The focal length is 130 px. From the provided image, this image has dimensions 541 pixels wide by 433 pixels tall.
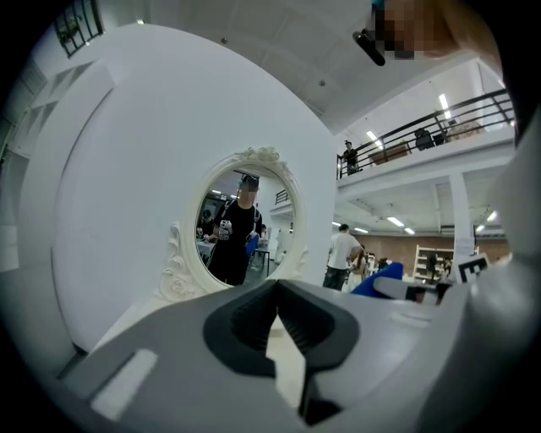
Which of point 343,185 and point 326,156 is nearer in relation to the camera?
point 326,156

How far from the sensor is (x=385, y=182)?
190.8 centimetres

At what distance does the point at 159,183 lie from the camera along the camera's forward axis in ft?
1.339

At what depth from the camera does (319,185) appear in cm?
73.5

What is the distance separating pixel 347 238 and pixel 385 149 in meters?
2.131

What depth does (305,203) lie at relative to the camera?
0.633 meters

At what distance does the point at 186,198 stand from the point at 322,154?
2.730 feet

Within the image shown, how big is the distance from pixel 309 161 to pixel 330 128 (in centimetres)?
420.8

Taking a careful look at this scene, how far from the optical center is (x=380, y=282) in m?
0.153

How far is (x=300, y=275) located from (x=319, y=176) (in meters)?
0.585

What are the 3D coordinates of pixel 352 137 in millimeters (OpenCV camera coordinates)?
(2781, -2832, 3599)

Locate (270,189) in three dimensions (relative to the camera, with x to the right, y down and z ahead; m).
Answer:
(-0.012, -0.144, 0.635)

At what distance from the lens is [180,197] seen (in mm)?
439

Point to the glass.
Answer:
[239,221]

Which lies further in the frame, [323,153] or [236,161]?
[323,153]

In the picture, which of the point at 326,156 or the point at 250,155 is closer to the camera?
the point at 250,155

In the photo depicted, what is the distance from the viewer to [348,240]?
200.7 centimetres

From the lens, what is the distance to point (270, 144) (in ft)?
2.009
